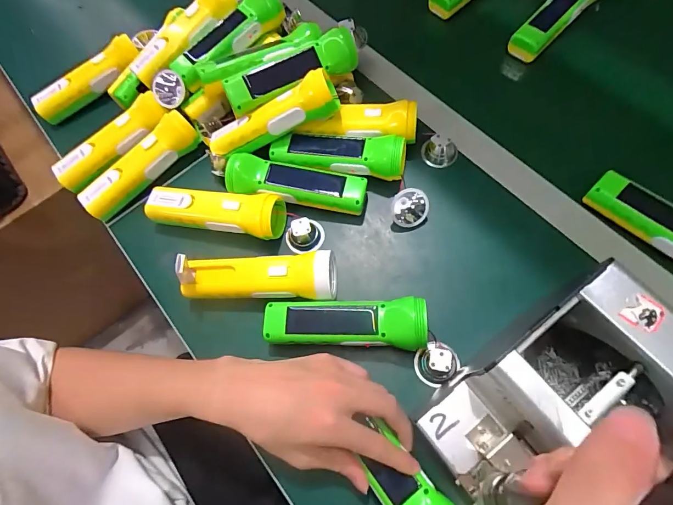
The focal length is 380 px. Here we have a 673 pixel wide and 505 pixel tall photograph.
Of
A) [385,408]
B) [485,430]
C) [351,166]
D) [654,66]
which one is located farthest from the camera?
[654,66]

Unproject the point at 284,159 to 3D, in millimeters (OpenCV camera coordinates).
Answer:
(-64, -113, 462)

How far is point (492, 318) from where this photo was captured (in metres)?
0.389

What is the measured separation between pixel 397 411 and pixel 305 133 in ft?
1.098

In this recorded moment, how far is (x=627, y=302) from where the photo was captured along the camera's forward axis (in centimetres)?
25.3

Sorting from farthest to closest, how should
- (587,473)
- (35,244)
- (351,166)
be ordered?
(35,244)
(351,166)
(587,473)

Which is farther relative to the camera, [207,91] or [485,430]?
[207,91]

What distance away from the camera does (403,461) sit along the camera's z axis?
12.21 inches

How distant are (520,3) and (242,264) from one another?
654mm

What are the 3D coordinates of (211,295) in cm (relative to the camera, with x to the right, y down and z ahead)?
(-13.7, 4.7, 41.5)

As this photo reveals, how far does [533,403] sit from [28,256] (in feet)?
3.430

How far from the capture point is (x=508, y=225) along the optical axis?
0.421 meters

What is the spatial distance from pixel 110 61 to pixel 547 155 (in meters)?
0.680

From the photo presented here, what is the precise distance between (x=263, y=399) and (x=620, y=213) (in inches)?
16.29

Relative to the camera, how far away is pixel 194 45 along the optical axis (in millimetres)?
494

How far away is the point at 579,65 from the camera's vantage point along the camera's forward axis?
54.5cm

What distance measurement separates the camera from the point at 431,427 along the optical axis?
29.5 cm

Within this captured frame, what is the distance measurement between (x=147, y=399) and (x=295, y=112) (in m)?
0.331

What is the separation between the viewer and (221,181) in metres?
0.494

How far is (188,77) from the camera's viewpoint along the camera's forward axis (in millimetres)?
485

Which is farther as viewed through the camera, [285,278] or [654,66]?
[654,66]

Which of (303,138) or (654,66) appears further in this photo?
(654,66)

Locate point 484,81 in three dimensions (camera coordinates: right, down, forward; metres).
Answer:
(0.224, -0.258, 0.574)
